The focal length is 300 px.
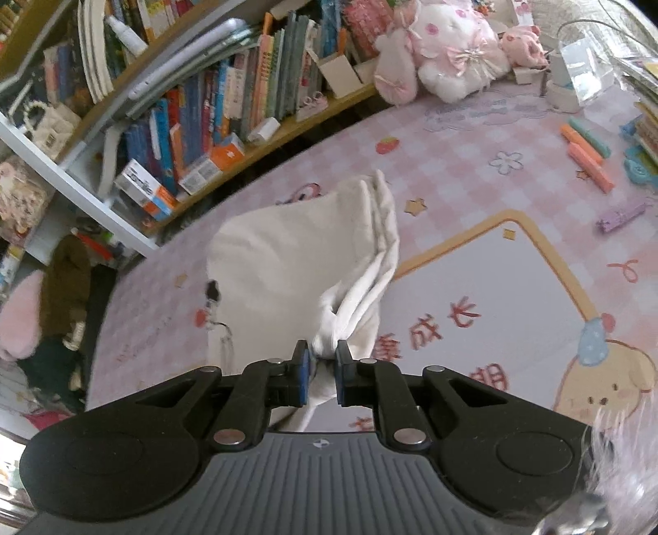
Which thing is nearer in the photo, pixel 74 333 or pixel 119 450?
pixel 119 450

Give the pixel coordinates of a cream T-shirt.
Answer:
(296, 255)

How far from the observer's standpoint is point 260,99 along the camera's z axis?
0.516 m

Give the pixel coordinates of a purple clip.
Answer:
(620,214)

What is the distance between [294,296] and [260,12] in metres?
0.529

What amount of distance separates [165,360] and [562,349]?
19.33 inches

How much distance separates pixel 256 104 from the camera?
52.4 centimetres

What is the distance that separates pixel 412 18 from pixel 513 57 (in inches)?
6.64

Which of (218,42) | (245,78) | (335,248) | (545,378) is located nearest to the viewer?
(545,378)

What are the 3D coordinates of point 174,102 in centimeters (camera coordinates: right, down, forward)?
(-28.2, -33.7, 48.7)

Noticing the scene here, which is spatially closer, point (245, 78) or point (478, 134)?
point (478, 134)

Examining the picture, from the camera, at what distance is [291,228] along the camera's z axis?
0.371m

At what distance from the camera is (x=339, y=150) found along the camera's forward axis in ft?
1.514

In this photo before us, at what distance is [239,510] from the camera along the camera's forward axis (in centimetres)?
3.7

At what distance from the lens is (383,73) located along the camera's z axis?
0.410m

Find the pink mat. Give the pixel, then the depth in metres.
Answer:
(493,173), 0.291 metres

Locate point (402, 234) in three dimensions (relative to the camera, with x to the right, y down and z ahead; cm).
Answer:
(8.9, -4.3, 31.6)

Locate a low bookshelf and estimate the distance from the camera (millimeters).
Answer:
(230, 123), 551 millimeters

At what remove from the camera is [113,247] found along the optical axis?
686mm

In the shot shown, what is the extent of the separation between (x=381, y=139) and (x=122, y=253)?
0.701 metres

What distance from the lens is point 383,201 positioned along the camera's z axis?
0.985ft
